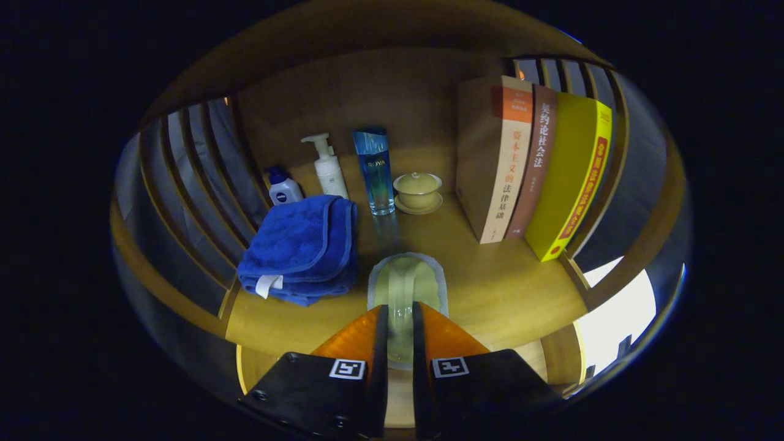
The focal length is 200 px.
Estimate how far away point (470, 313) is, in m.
0.212
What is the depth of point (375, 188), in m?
0.348
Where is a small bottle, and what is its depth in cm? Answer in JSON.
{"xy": [369, 136], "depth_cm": 27.1}
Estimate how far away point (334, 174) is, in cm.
34.0
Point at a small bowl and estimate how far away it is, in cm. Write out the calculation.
Location: (414, 185)
Opposite edges: (395, 188), (438, 193)
Apparent size = √((438 − 395)² + (193 − 188)²) = 43 px
Actual size ≈ 7.4 cm
Distance from the camera = focal length × actual size ÷ apparent size = 200 × 7.4 ÷ 43 = 34.4 cm
